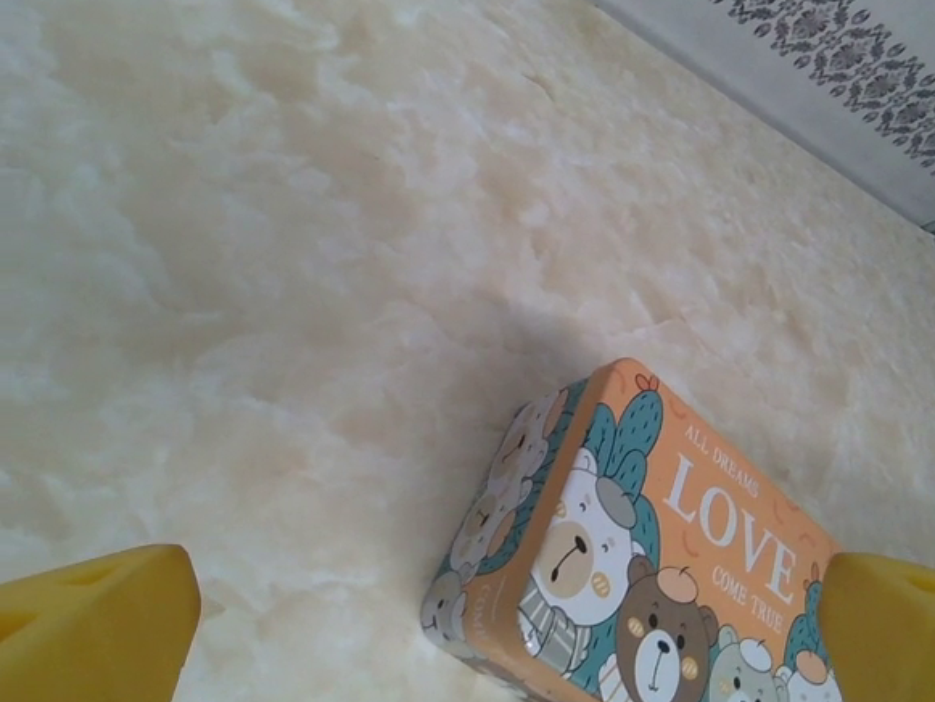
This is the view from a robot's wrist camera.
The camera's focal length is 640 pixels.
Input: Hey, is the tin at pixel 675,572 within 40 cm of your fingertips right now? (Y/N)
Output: Y
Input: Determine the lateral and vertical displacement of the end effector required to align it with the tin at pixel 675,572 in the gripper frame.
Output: 6.6 cm to the right, 11.4 cm down
